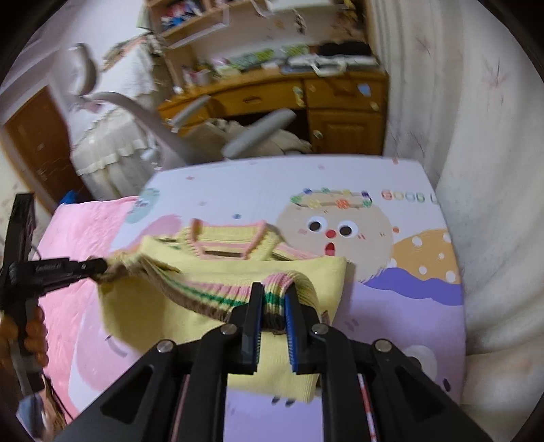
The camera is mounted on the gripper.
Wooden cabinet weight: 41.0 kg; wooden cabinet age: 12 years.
Give the depth of the cartoon-printed play mat at (408,306) relative to the camera. Report lengths in centimeters. Answer: Approx. 20.1cm.
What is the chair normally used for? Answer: Sitting on
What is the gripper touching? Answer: Yellow garment with a striped edge
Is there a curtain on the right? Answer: Yes, a pale curtain hangs on the right.
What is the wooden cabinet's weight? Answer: The wooden cabinet weighs 41.0 kg.
